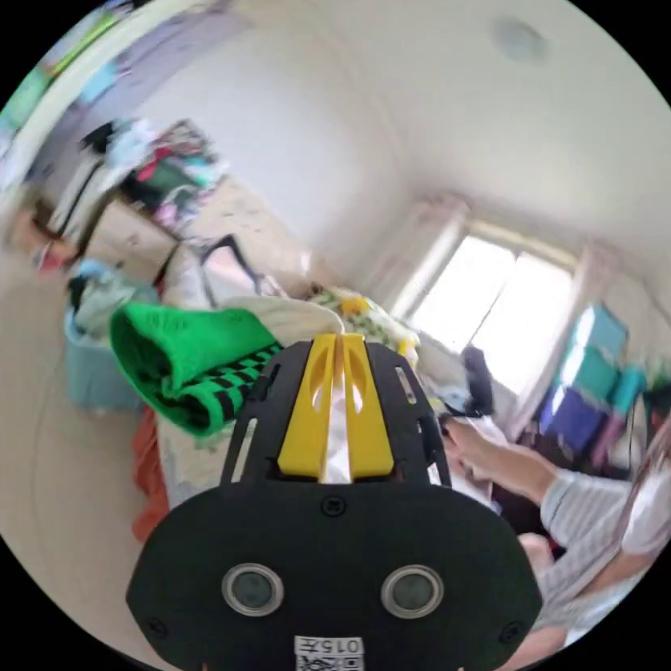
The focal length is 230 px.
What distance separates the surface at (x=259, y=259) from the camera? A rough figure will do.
Around 2.05m.
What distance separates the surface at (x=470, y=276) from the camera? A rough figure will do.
Around 2.41m.
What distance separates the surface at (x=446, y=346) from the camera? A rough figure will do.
Around 2.19m.
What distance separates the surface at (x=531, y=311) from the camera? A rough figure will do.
Around 1.90m.
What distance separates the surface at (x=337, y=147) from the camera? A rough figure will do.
Around 1.92m.
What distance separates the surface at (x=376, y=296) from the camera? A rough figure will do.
Around 2.61m.
